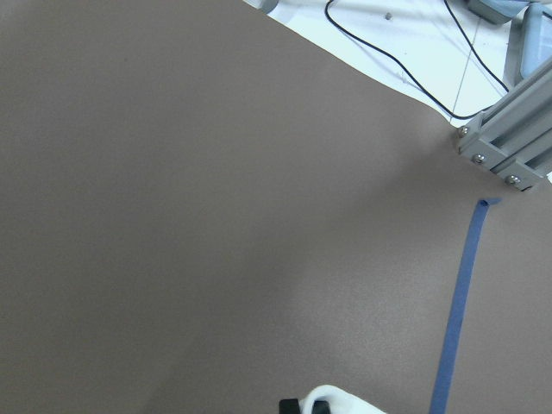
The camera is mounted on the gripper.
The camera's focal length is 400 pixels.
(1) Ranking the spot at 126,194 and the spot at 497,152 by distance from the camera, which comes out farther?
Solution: The spot at 497,152.
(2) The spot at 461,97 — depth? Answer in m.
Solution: 0.537 m.
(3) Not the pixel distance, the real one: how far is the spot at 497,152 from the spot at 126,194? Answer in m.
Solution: 0.273 m.
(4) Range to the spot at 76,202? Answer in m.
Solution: 0.222 m.
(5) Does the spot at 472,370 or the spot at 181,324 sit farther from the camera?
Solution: The spot at 472,370.
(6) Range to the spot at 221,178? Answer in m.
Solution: 0.257 m.
